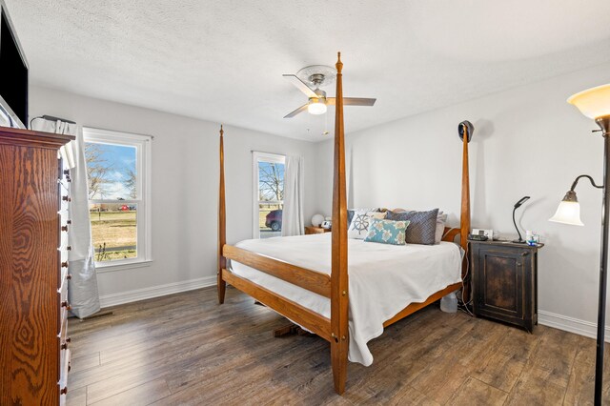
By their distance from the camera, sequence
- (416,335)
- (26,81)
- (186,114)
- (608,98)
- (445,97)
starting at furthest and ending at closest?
(186,114)
(445,97)
(416,335)
(26,81)
(608,98)

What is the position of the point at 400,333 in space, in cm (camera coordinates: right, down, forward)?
(91, 124, 260)

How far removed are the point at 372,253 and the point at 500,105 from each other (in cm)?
229

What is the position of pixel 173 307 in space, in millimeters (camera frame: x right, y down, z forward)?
(-1538, 1224, 3205)

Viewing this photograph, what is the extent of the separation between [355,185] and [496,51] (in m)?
2.71

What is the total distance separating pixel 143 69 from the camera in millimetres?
2510

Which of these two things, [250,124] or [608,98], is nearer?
[608,98]

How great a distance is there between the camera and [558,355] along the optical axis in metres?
2.20

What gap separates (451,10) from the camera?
1.76 m

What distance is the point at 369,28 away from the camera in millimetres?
1932

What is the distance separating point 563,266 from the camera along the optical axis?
267 cm

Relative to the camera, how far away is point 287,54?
225 centimetres

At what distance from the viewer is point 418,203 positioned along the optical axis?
3805 millimetres

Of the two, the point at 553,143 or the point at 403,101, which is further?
the point at 403,101

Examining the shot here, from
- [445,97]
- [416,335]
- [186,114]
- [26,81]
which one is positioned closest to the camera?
[26,81]

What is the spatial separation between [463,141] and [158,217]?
392 centimetres

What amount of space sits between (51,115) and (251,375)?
3360 millimetres

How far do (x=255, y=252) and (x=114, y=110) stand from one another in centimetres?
253

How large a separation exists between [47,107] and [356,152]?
4046 mm

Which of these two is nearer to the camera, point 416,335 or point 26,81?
point 26,81

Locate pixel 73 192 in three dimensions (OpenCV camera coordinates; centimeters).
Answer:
(-254, -11, 300)

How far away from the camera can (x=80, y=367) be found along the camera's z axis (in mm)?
2029

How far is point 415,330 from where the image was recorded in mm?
2652
